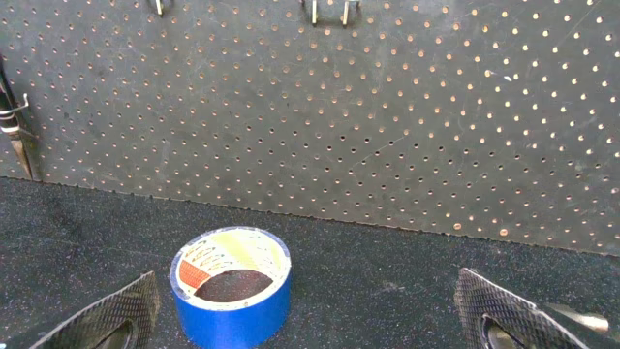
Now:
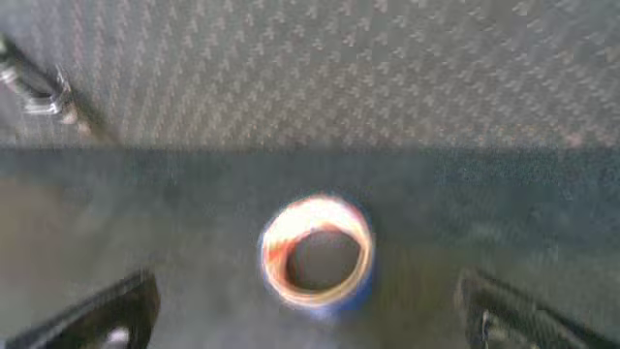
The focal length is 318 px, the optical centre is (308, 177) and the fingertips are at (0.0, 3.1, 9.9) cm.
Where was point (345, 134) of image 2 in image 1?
[278, 195]
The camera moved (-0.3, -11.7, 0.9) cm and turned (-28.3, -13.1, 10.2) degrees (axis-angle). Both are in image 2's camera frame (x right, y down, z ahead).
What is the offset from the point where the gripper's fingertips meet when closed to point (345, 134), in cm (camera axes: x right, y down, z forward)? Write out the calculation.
Match in image 1: (278, 195)
Lens distortion: small
Corrected for the turn = (278, 195) rotated by (28.3, 13.1, -10.2) degrees = (342, 27)
Disparity in y = 27 - 134 = -107 px
Pixels from centre = 27 - 177 = -150 px
Depth = (focal length * move down - pixels from centre * move ahead) / disparity = (318 * (-11.7) - (-150) * 0.9) / (-107) = (-3720.6 - (-135)) / (-107) = -3585.6 / (-107) = 33.5 cm
Right of the camera = (x - centre x) * depth / focal length = (345 - 308) * 33.5 / 318 = 3.9 cm
Down from the camera = (y - centre y) * depth / focal length = (134 - 177) * 33.5 / 318 = -4.5 cm
From the fingertips = (right, down, depth) - fingertips = (3.9, -4.5, 33.5) - (0.0, 3.1, 9.9) = (3.9, -7.6, 23.6) cm
Would the fingertips close on that exact spot? no
